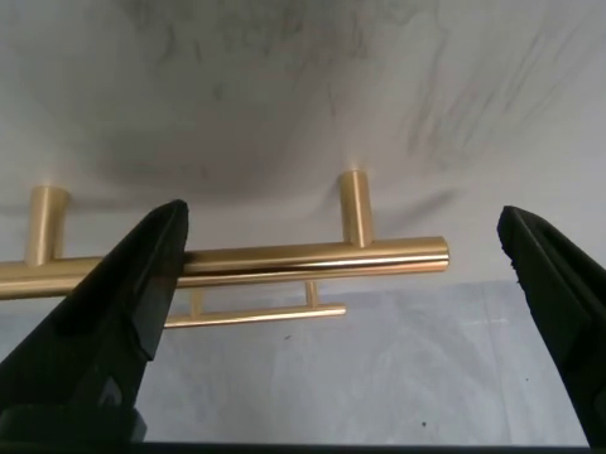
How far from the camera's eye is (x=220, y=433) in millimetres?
488

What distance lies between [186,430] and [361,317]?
0.250 metres

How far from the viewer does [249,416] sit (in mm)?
496

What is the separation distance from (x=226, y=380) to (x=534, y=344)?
403 millimetres

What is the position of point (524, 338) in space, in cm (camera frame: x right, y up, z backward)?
(29.5, -14.9, -54.1)

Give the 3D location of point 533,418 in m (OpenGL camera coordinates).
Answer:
(0.293, -0.243, -0.513)

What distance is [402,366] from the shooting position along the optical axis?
52.0 cm

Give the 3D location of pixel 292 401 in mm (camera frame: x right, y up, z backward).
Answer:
(-13, -212, -502)

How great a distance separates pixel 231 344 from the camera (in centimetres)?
51.9

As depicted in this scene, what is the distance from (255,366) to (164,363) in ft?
0.361

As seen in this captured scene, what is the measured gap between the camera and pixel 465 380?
1.705 ft

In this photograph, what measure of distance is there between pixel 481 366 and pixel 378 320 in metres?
0.146

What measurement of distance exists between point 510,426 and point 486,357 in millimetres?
87

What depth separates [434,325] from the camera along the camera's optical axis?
53.6 centimetres

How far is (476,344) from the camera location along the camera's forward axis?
1.749ft

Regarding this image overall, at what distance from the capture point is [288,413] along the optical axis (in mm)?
498

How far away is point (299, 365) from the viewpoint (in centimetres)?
51.4

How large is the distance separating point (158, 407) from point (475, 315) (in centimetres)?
41.5
